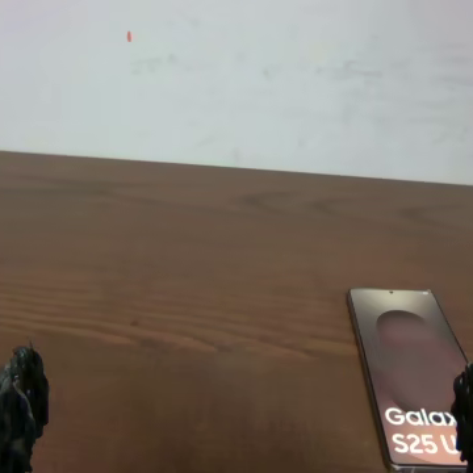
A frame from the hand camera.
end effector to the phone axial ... 17.5 centimetres
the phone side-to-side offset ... right by 11.3 centimetres
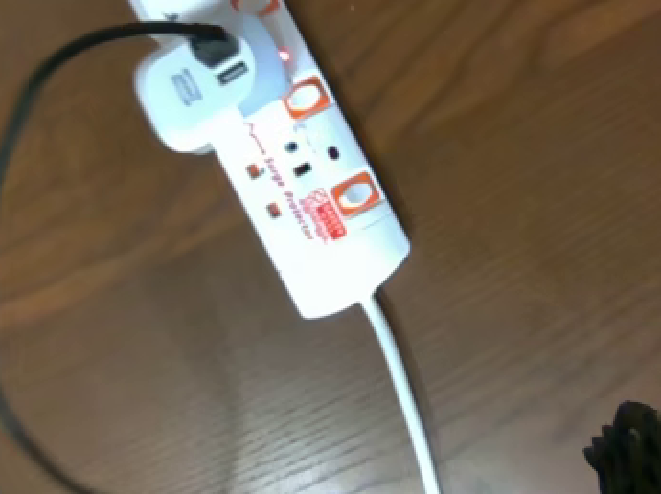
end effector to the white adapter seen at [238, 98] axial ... 20.7 centimetres
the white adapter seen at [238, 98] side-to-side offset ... left by 1.5 centimetres
